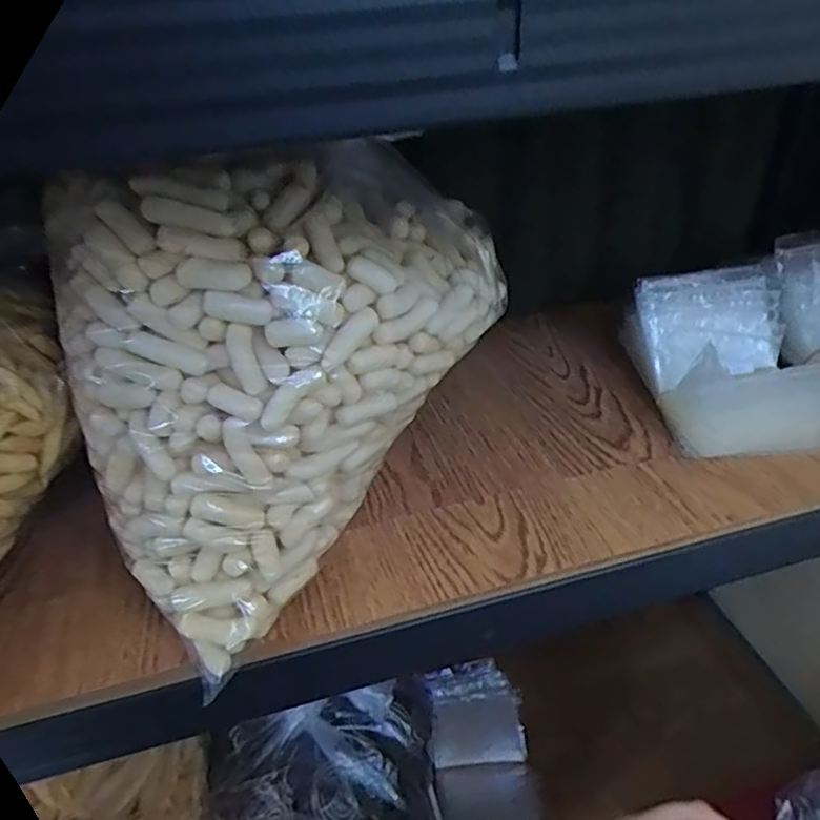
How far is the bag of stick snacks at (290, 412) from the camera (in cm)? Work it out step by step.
Edge pixels: (206, 160), (206, 702)
Real size ≈ 31.1 cm
Apparent size = 702 - 160 = 542 px
Focal length ≈ 610 px
Distance = focal length · real size / apparent size = 610 · 31.1 / 542 = 35.0 cm
